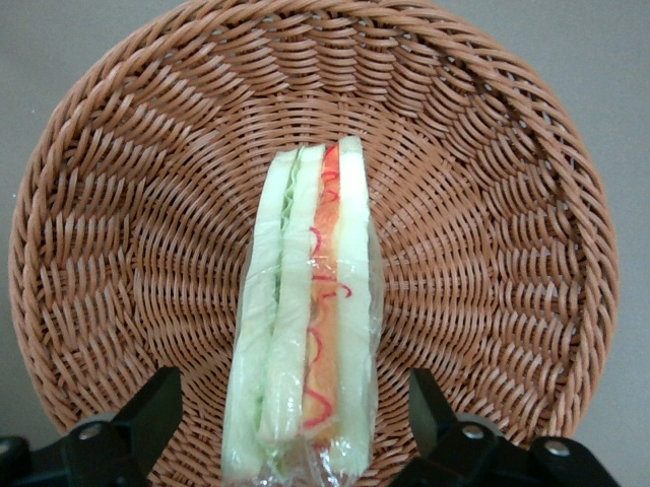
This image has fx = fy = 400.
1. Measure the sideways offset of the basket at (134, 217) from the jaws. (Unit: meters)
0.102 left
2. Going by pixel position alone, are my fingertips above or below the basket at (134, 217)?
below
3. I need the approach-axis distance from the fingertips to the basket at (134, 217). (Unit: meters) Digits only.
0.081
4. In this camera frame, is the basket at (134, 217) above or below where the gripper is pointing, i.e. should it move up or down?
up
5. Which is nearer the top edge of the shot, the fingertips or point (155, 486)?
the fingertips
